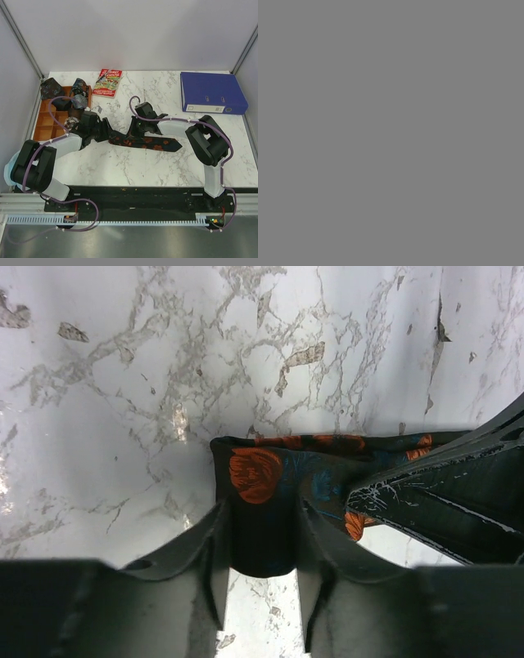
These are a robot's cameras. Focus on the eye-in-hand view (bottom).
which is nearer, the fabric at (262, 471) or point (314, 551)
point (314, 551)
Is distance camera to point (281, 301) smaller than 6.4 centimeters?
no
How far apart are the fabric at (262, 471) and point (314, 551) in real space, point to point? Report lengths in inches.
2.2 inches
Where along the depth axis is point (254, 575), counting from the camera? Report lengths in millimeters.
140 millimeters
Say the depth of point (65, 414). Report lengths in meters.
0.117 meters
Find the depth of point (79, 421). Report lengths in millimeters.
120 millimeters
